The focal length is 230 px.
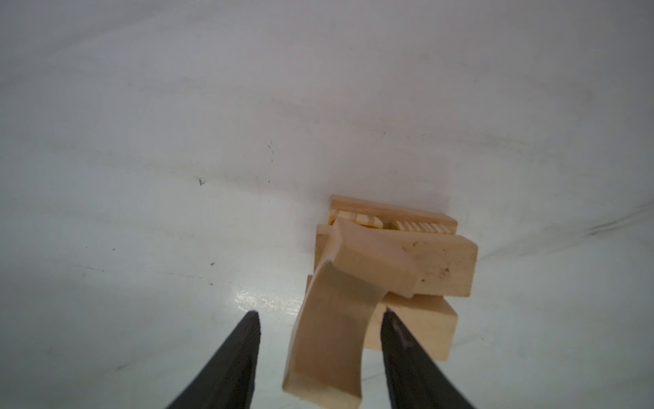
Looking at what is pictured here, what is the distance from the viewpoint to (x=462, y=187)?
0.474ft

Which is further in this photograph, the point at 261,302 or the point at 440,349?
the point at 261,302

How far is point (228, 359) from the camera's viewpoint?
0.068 meters

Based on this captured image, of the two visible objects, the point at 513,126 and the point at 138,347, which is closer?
the point at 513,126

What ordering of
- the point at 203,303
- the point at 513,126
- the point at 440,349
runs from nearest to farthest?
the point at 440,349 < the point at 513,126 < the point at 203,303

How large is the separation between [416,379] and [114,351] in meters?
0.214

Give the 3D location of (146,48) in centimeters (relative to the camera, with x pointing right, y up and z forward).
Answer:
(-10.2, 8.0, 13.5)

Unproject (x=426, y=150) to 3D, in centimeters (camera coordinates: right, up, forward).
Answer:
(6.6, 2.5, 14.1)

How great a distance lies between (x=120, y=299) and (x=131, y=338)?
1.16 inches

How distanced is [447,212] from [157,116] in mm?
190

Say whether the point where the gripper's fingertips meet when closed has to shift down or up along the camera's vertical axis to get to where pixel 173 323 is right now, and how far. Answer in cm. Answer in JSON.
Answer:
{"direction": "down", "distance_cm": 3.7}

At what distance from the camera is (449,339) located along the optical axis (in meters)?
0.113

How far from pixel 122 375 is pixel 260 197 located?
0.550 ft

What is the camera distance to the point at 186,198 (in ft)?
0.487

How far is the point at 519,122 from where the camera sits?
13.8 centimetres

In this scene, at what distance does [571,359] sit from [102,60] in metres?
0.360

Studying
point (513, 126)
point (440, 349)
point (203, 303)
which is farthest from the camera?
point (203, 303)

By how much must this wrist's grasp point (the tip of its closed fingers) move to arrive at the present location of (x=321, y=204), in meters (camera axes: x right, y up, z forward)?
(0.002, 0.044, 0.053)

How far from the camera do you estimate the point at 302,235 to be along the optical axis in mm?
151

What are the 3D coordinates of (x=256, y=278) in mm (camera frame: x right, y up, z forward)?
(-43, -55, 157)

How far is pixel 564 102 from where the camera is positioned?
0.445 feet

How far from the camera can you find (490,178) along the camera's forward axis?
14.3cm

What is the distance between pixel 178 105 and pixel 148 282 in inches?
4.47

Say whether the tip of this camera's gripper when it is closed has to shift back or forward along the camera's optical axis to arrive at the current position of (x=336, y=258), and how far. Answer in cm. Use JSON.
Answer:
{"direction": "back", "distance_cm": 1.7}

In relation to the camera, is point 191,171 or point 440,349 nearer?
point 440,349

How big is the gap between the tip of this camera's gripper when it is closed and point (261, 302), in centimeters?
7.9

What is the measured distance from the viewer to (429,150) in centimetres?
14.1
